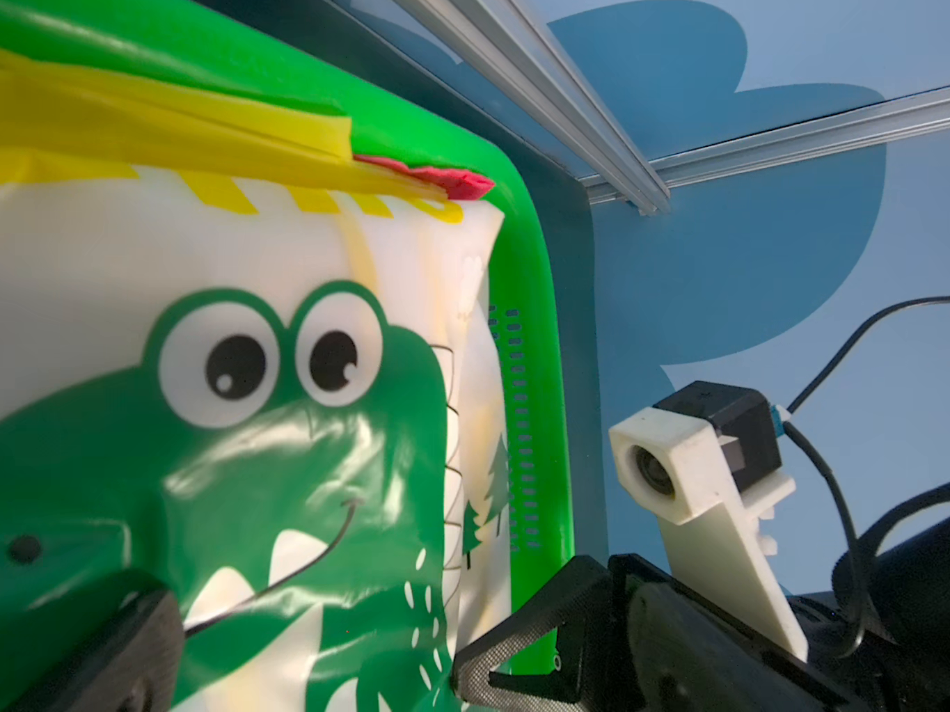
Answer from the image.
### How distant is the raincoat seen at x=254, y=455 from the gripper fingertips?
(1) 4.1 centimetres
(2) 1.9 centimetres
1

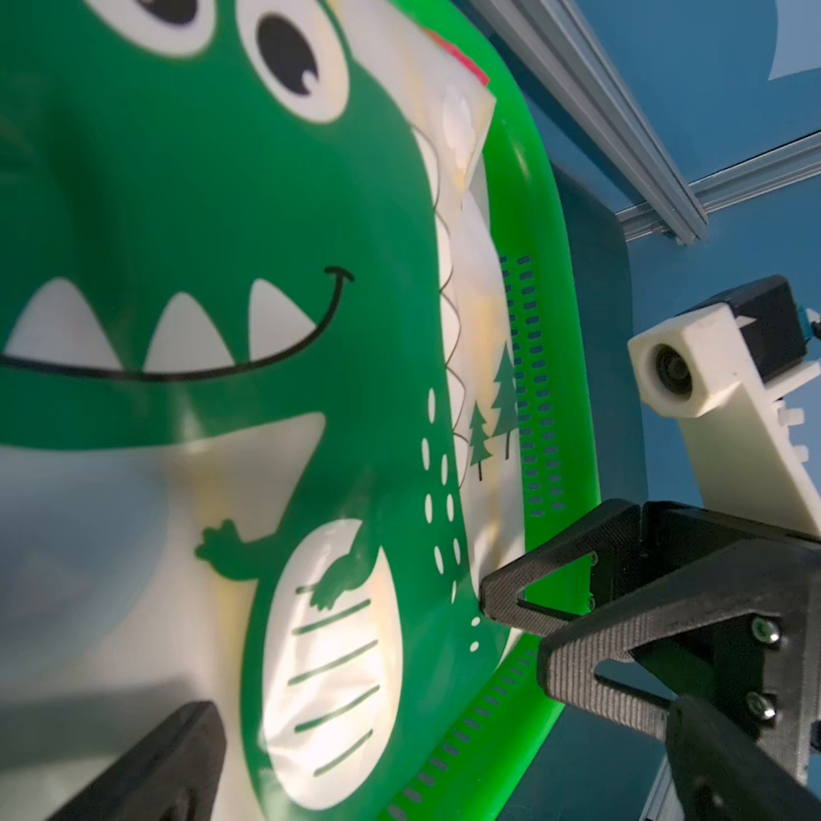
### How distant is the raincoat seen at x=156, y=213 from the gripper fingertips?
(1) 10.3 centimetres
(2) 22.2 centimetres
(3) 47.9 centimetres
1

